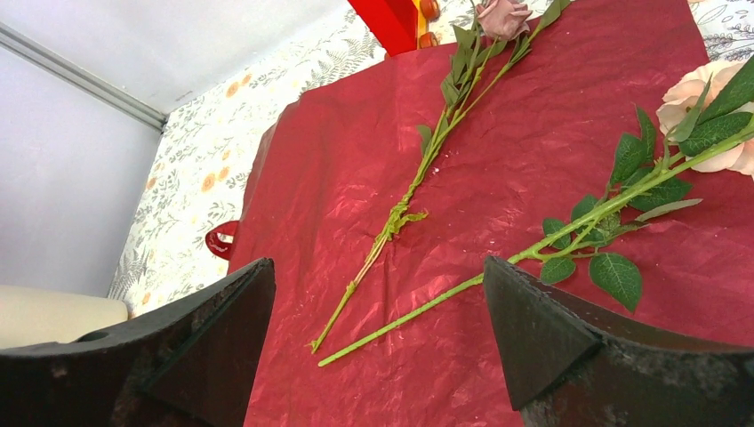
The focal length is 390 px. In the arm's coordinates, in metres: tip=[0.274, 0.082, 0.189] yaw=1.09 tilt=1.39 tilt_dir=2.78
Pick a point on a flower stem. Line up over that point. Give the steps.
Flower stem: pixel (530, 253)
Spot straight below the gripper: (517, 335)
Gap right in the picture ≈ 0.022 m
Gap up in the picture ≈ 0.055 m
Picture right, in the arm's axes = (cos(yaw), sin(yaw)) = (cos(1.09), sin(1.09)) = (0.462, 0.887)
Picture up, in the arm's axes = (-sin(yaw), cos(yaw)) = (-0.887, 0.462)
Move = gap right × picture right + gap up × picture up = 0.022 × (0.462, 0.887) + 0.055 × (-0.887, 0.462) = (-0.039, 0.045) m
Goal = tip + move = (0.274, 0.082) + (-0.039, 0.045) = (0.235, 0.127) m
Length of the move = √((-0.039)² + 0.045²) = 0.060 m
Lined up already (within 0.02 m)? 0.060 ≥ 0.02, so no
